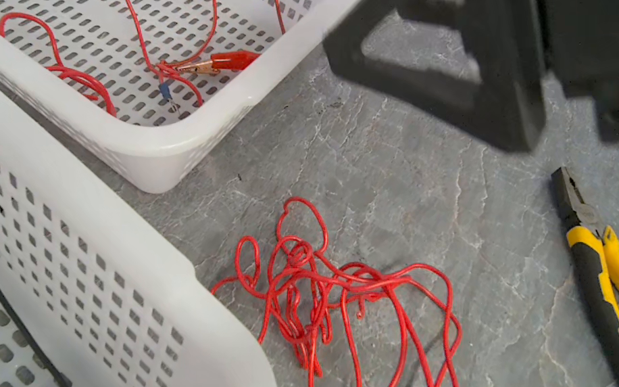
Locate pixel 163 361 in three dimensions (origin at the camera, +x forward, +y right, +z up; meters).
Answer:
(0.183, -0.060, -0.064)

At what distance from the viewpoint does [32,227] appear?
7.56 inches

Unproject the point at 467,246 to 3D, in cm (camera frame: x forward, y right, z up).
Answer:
(33.6, 11.3, -3.6)

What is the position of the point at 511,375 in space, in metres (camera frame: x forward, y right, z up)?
(0.294, 0.126, -0.107)

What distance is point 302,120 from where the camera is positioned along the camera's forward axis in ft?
1.183

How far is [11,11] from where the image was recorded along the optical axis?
0.337 m

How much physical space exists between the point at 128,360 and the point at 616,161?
0.431 meters

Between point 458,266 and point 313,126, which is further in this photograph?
point 313,126

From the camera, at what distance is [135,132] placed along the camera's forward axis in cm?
19.1

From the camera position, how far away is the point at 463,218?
0.349 m

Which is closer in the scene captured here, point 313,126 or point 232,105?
point 232,105

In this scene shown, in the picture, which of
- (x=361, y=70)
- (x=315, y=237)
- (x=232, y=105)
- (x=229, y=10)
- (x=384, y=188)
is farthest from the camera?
(x=229, y=10)

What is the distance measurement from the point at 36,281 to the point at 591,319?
1.149 ft

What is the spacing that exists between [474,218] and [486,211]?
0.014 m

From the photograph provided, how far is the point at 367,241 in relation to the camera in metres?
0.317

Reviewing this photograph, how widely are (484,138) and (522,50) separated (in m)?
0.028

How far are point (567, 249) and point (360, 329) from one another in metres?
0.183

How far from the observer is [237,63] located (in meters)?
0.351

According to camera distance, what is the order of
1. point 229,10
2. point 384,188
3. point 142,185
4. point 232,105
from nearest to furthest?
point 232,105 → point 142,185 → point 384,188 → point 229,10

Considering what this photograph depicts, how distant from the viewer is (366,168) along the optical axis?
351 mm

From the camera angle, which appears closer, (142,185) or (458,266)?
(142,185)

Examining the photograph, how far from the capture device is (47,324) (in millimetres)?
230
